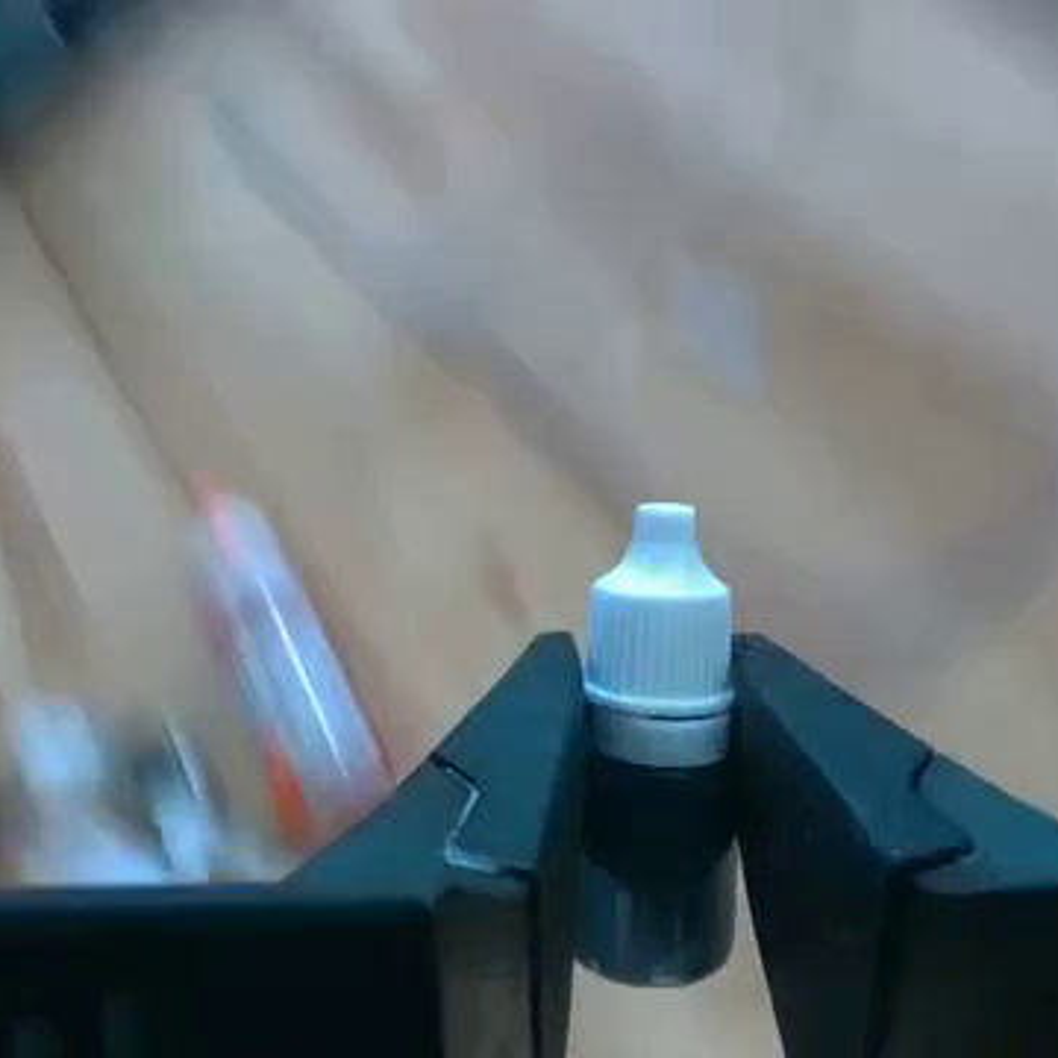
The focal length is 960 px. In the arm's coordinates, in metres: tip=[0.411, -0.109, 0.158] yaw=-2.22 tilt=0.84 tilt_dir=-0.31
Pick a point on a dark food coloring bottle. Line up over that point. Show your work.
Dark food coloring bottle: pixel (659, 771)
Spot straight below the gripper: (675, 690)
Error right in the picture: about 0.003 m
Error up in the picture: about -0.012 m
Picture right, in the arm's axes = (cos(yaw), sin(yaw)) = (cos(-2.22), sin(-2.22)) = (-0.605, -0.797)
Picture up, in the arm's axes = (-sin(yaw), cos(yaw)) = (0.797, -0.605)
Move = error right * picture right + error up * picture up = 0.003 * (-0.605, -0.797) + (-0.012) * (0.797, -0.605) = (-0.011, 0.005) m
Target = tip + move = (0.411, -0.109) + (-0.011, 0.005) = (0.400, -0.104) m
Distance to move = sqrt((-0.011)^2 + 0.005^2) = 0.012 m
Lined up already (within 0.02 m)? 0.012 < 0.02, so yes
